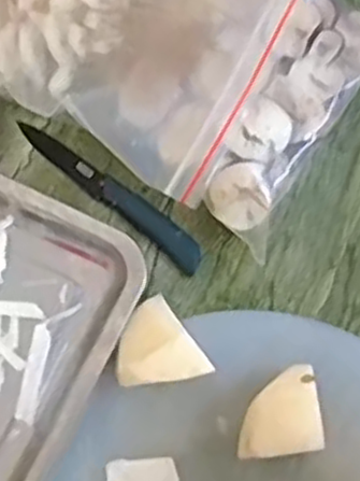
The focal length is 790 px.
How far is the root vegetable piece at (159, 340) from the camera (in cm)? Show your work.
Edge pixels: (115, 368), (215, 368)
Real span parallel to the image plane ≈ 7.3 cm
Span in pixels = 215 − 115 = 100 px
Distance = focal length × real span / span in pixels = 790 × 7.3 / 100 = 57.7 cm
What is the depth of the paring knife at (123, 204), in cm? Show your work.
Edge pixels: (20, 122), (197, 270)
Real span parallel to the image plane ≈ 18.5 cm
Span in pixels = √((197 − 20)² + (270 − 122)²) = 231 px
Distance = focal length × real span / span in pixels = 790 × 18.5 / 231 = 63.3 cm
